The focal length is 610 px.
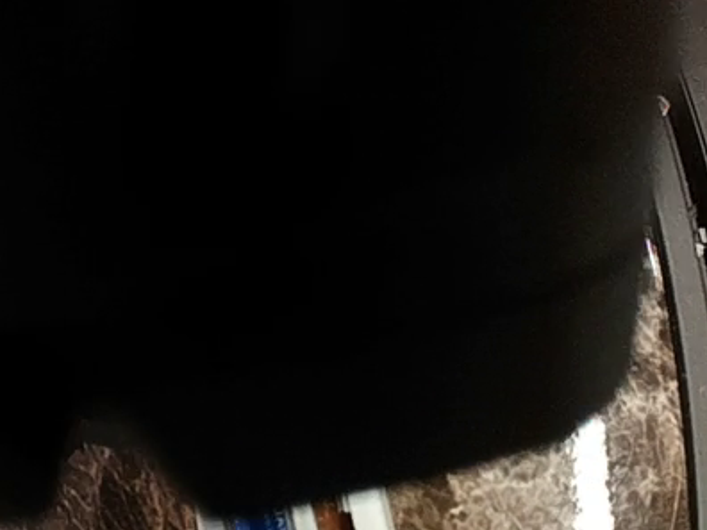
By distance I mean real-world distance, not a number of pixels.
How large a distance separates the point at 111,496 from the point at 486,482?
3.31 inches

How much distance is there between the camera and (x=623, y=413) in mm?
121

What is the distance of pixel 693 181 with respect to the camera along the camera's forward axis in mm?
133

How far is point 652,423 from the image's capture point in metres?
0.119

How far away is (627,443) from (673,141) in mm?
74

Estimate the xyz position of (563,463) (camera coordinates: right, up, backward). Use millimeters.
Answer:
(44, -41, -119)

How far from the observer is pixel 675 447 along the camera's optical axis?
117 mm

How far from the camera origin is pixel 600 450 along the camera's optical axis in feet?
0.391

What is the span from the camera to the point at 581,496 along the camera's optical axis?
0.383 ft

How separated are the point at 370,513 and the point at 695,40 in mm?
146

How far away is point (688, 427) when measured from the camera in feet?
0.387

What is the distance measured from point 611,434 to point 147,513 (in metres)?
0.104

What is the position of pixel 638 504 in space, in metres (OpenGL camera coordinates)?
(0.061, -0.051, -0.115)

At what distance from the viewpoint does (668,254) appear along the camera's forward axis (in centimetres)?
12.9

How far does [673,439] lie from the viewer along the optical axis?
4.63 inches

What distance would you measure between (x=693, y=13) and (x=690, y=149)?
4.5 cm

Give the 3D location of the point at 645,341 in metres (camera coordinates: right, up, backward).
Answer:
(0.064, -0.017, -0.124)
